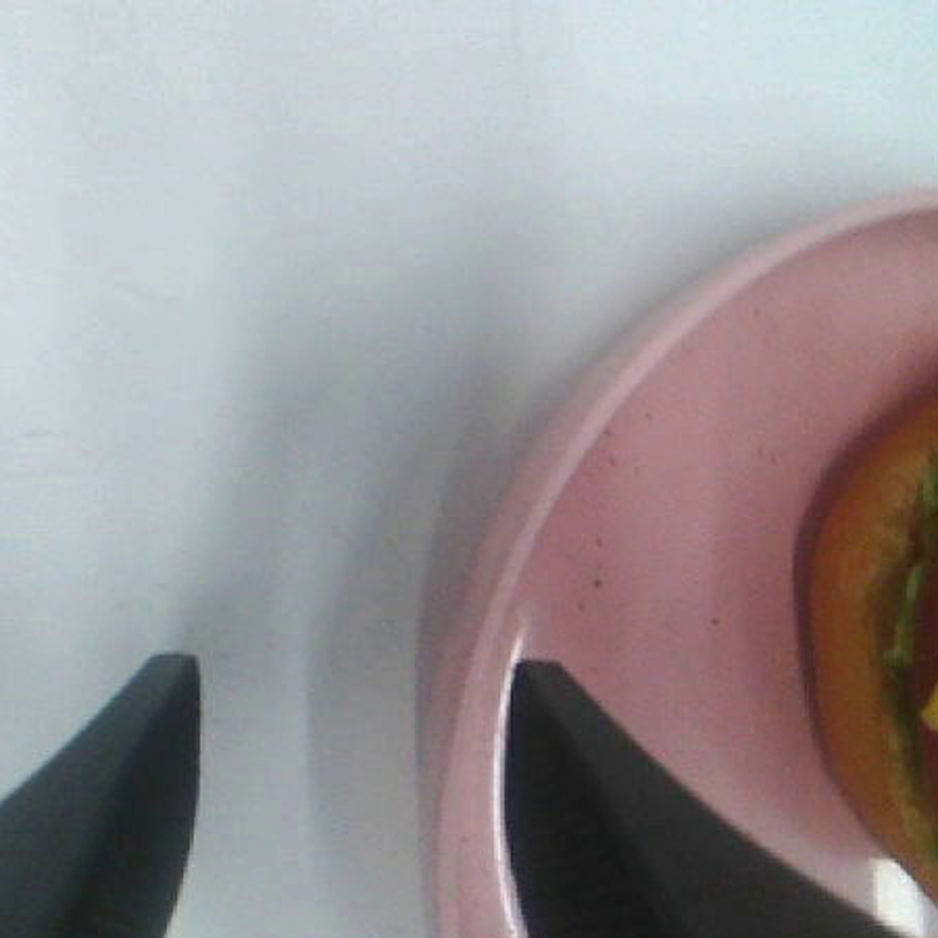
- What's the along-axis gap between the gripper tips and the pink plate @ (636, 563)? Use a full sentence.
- The approach-axis offset between the TCP and the pink plate @ (636, 563) is 6.2 centimetres.
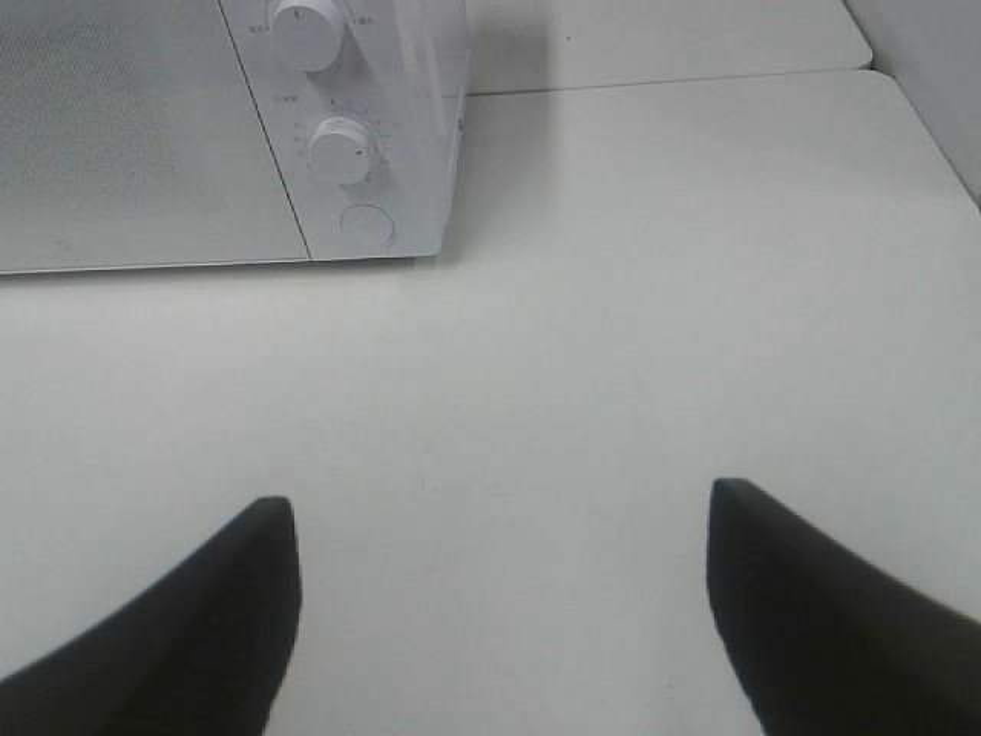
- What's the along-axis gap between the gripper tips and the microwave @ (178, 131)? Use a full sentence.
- The approach-axis offset between the TCP and the microwave @ (178, 131) is 39.1 centimetres.
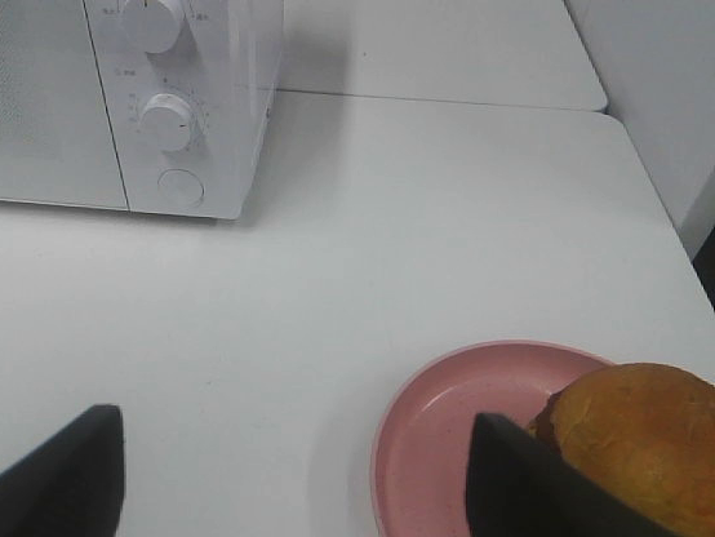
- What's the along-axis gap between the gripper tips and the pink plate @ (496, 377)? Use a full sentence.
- The approach-axis offset between the TCP and the pink plate @ (496, 377) is 27.4 centimetres.
